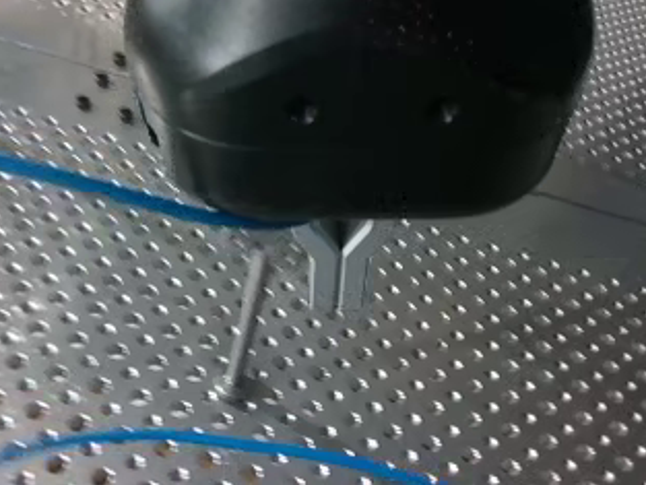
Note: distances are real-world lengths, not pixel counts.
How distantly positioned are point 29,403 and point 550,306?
291 mm

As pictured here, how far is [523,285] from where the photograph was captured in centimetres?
39.3

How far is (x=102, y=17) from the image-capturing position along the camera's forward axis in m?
0.50

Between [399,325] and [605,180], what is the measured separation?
0.24 metres

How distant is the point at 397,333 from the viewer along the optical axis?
1.136 ft

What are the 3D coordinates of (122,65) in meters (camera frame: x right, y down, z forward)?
(-0.148, -0.132, 0.462)

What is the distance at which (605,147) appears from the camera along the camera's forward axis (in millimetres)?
522

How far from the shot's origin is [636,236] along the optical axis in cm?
45.2

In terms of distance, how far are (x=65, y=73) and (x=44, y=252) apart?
170mm

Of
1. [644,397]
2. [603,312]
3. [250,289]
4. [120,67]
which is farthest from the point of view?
[120,67]

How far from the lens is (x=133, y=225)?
357mm

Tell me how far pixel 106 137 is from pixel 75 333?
155 millimetres

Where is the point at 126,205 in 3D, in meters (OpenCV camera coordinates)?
(-0.116, -0.022, 0.367)

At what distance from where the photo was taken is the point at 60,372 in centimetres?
28.9

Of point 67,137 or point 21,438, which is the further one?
point 67,137

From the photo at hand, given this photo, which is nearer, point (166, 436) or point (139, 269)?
point (166, 436)

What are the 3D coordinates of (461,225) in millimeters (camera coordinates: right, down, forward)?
(91, -11, 419)

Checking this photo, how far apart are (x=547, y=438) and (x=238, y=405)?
0.517 ft

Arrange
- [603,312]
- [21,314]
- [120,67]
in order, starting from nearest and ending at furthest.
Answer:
[21,314], [603,312], [120,67]

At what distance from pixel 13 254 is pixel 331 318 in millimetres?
173

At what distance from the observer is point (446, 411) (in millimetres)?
319

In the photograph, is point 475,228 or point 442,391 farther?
point 475,228

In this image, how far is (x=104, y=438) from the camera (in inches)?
10.62
